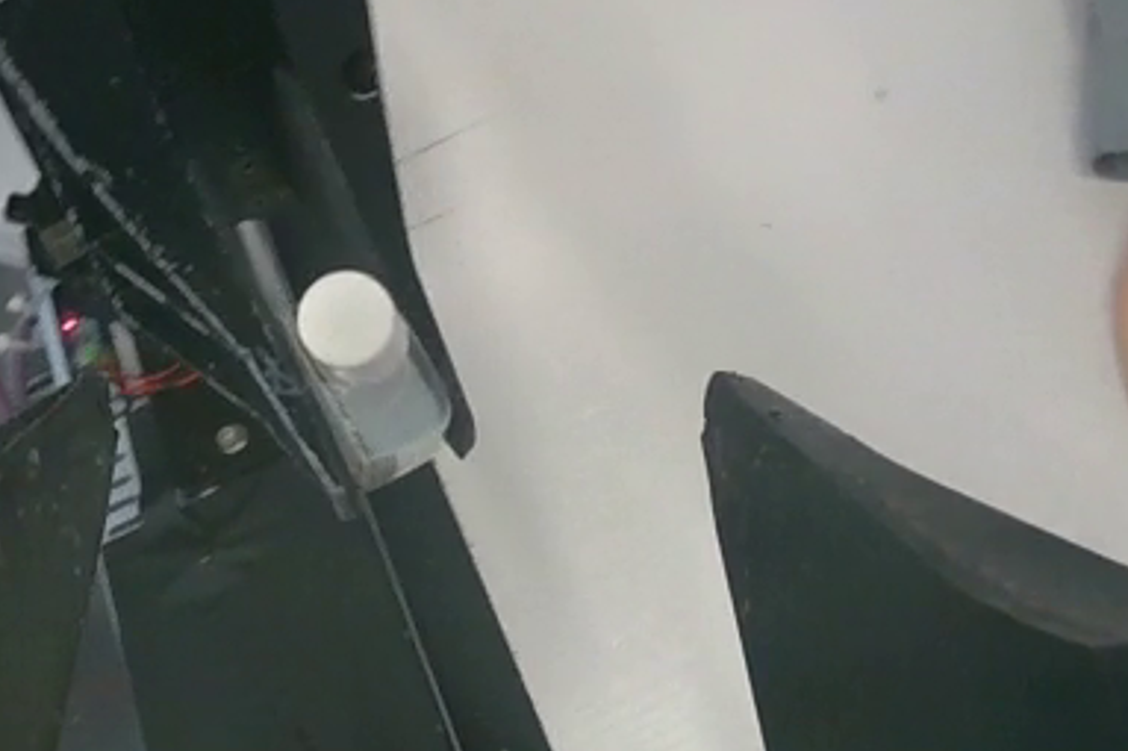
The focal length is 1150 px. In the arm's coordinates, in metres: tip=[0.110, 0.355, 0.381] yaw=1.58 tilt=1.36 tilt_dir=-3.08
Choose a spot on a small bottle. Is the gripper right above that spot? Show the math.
Small bottle: at (378, 372)
Spot straight below the gripper: (615, 707)
Offset right in the image: about -0.011 m
Offset up in the image: about 0.016 m
Image right, in the arm's axes = (cos(yaw), sin(yaw)) = (cos(1.58), sin(1.58)) = (-0.009, 1.000)
Image up, in the arm's axes = (-sin(yaw), cos(yaw)) = (-1.000, -0.009)
Move = offset right * image right + offset up * image up = -0.011 * (-0.009, 1.000) + 0.016 * (-1.000, -0.009) = (-0.016, -0.011) m
Goal = tip + move = (0.110, 0.355) + (-0.016, -0.011) = (0.094, 0.344) m
Distance to move = sqrt((-0.016)^2 + (-0.011)^2) = 0.019 m
Lined up (within 0.02 m)? 0.019 < 0.02, so yes
